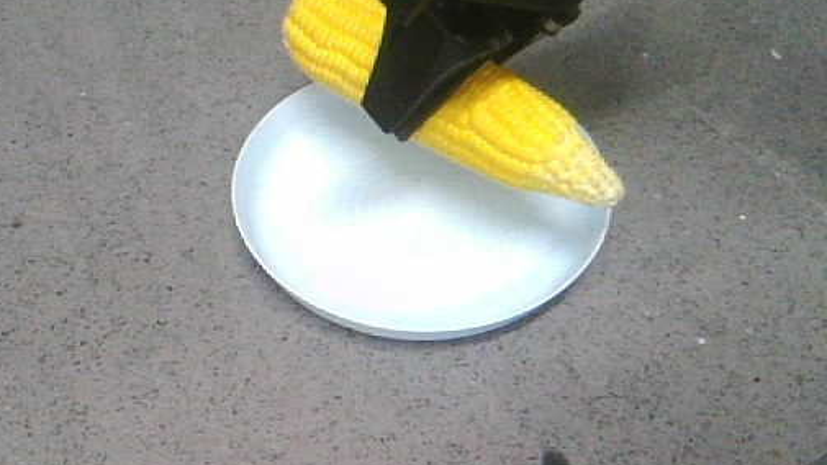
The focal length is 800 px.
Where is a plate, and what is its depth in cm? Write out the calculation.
Pixel: (403, 244)
Edges: (236, 165), (551, 299)
Span in the image = √((551 − 236)² + (299 − 165)²) = 342 px
True span ≈ 16.6 cm
Depth = focal length × true span ÷ span in the image = 800 × 16.6 ÷ 342 = 38.8 cm
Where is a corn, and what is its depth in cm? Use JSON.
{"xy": [501, 128], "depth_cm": 34.6}
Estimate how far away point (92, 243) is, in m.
0.405
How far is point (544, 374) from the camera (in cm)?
34.8
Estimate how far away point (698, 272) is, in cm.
37.4
